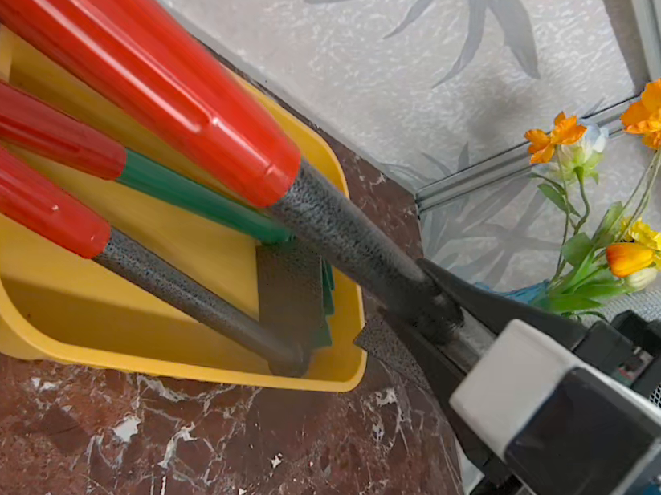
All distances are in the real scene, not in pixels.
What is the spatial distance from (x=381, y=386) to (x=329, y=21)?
1.348ft

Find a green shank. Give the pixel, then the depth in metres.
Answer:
(22,114), 0.264 metres

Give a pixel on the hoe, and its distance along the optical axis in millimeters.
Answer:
[80, 1], 121 millimeters

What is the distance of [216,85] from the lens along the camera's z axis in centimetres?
15.0

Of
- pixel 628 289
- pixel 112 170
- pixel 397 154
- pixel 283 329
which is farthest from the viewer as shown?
pixel 397 154

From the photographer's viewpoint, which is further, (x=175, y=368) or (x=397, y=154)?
(x=397, y=154)

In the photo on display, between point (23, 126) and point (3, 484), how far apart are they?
18.7cm

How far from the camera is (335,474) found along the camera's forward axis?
0.544m

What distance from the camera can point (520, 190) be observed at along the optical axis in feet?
3.053

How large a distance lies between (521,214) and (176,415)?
696 millimetres

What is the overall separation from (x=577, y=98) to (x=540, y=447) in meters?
0.809

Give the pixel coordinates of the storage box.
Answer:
(6, 259)

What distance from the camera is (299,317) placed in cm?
49.0

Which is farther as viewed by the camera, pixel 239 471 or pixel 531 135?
pixel 531 135

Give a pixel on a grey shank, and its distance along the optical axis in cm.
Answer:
(177, 289), 34.6 cm

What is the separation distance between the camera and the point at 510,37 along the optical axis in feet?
2.292

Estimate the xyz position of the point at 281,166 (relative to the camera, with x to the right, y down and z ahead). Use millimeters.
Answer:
(-16, -23, 170)

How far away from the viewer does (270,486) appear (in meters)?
0.464

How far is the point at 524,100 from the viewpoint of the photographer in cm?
82.3

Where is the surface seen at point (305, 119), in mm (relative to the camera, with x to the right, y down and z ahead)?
(-35, -157, 720)

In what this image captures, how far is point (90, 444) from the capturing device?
34.2cm
